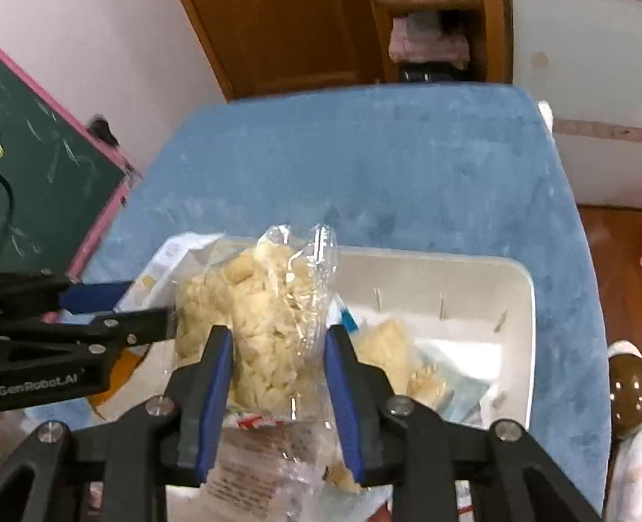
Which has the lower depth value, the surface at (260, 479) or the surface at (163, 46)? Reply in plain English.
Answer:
In the comparison between the surface at (260, 479) and the surface at (163, 46), the closer to the camera is the surface at (260, 479).
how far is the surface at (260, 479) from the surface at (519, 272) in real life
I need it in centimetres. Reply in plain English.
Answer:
Between the surface at (519, 272) and the surface at (260, 479), the distance is 22.8 cm.
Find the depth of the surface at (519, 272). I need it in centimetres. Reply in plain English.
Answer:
The z-distance from the camera to the surface at (519, 272) is 23.8 cm.
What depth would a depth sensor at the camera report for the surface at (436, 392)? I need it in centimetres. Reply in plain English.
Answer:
From the lens, the surface at (436, 392) is about 23.1 cm away.
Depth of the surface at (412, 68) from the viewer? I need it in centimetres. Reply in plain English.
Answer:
Measured from the camera, the surface at (412, 68) is 111.0 cm away.
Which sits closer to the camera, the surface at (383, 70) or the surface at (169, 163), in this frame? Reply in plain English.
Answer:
Weighing the surface at (383, 70) against the surface at (169, 163) for camera distance, the nearer is the surface at (169, 163).
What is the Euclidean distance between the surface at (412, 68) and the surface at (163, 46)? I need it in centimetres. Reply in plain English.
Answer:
In the real scene, the surface at (412, 68) and the surface at (163, 46) are separated by 102.9 cm, point to point.
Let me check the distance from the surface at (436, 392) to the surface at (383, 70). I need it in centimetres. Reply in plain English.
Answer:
The distance from the surface at (436, 392) to the surface at (383, 70) is 161.0 cm.
